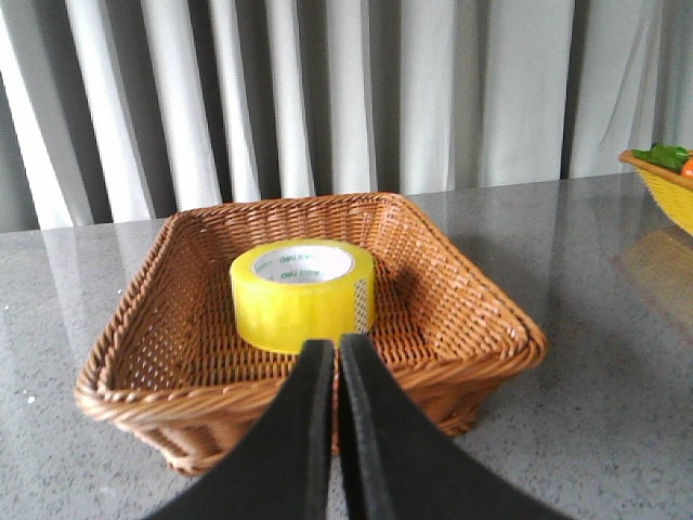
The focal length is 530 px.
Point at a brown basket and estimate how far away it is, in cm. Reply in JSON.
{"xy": [169, 373], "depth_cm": 34.7}
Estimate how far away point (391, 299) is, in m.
0.46
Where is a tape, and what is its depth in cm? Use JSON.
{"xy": [299, 291], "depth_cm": 36.8}
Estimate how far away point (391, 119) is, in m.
0.79
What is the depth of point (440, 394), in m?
0.27
